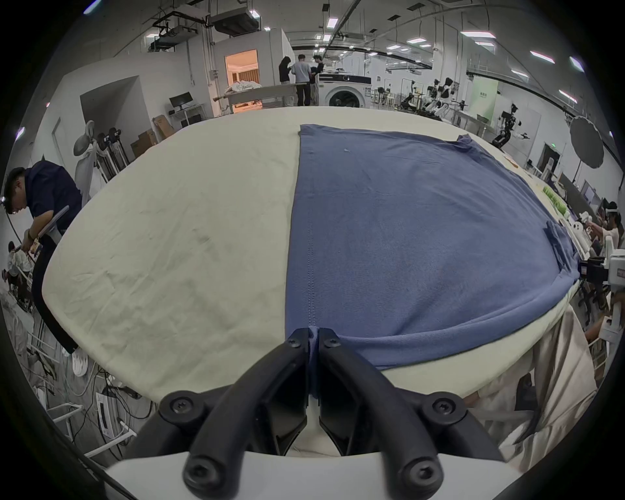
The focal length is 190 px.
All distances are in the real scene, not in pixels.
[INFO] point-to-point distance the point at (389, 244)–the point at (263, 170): 197 mm
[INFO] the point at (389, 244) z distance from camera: 156 mm
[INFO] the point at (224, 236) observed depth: 160 mm
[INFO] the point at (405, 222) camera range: 174 mm
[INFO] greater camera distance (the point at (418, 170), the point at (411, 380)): the point at (418, 170)
